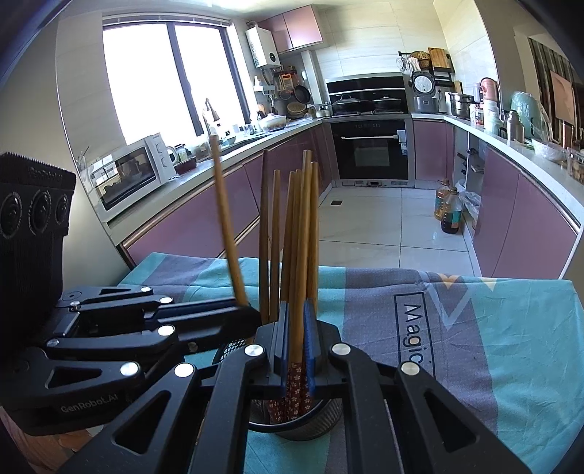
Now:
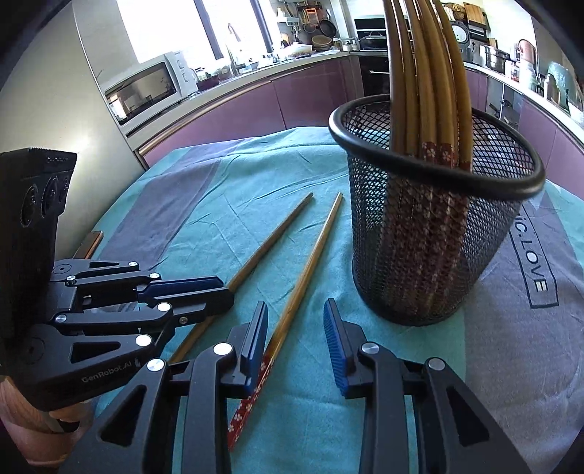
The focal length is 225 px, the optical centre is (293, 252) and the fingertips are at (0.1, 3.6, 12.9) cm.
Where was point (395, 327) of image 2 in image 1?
[280, 439]
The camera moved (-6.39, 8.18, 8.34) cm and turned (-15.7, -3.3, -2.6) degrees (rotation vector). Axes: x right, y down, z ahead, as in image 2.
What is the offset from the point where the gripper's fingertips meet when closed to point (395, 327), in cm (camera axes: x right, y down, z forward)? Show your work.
In image 1: (280, 439)
Lens distortion: too large to triangulate
Depth by eye ≈ 11.0 cm
Right of the camera ≈ 5.6 cm
Down from the camera ≈ 4.1 cm
From the fingertips = (right, down, depth) - fingertips = (5.6, 4.1, 11.0) - (0.1, 3.6, 12.9) = (5.5, 0.5, -1.9) cm
Between the fingers? no
